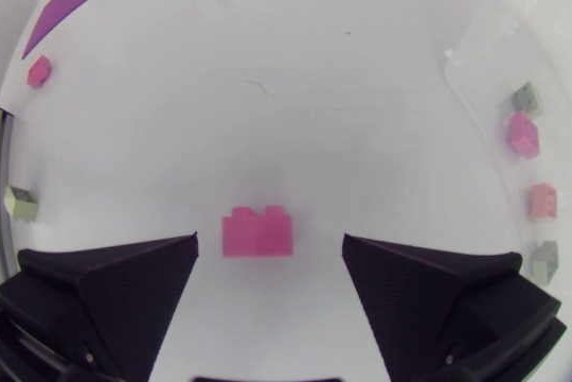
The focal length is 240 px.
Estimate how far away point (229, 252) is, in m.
0.104
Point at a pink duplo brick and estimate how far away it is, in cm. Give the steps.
Position in the image: (255, 235)
Edges: (222, 231), (291, 231)
Size in pixels = 291 - 222 = 69 px
True size: about 3.1 cm
Distance from the camera = focal length * true size / size in pixels = 240 * 3.1 / 69 = 10.8 cm
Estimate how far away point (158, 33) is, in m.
0.175
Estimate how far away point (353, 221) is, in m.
0.134
